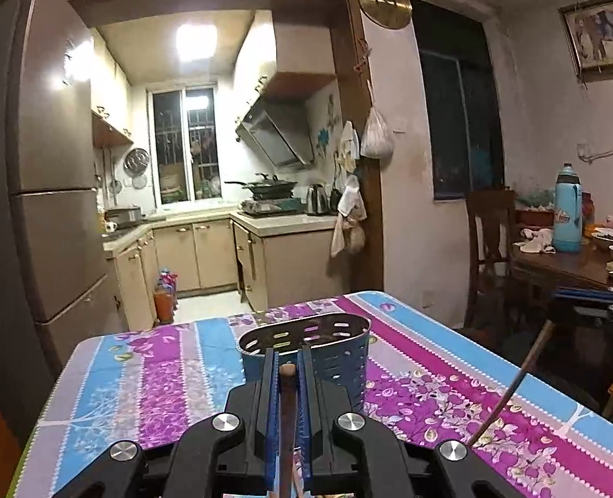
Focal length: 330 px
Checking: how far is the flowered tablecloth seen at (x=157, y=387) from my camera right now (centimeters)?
47.4 cm.

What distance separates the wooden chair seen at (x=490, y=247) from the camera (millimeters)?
1914 mm.

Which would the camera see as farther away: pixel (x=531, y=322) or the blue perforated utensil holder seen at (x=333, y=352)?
Pixel (x=531, y=322).

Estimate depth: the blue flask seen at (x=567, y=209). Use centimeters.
103.1 cm.

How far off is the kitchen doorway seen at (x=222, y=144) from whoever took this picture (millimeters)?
3537 mm.

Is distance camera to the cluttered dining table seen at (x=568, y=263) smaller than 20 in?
No.

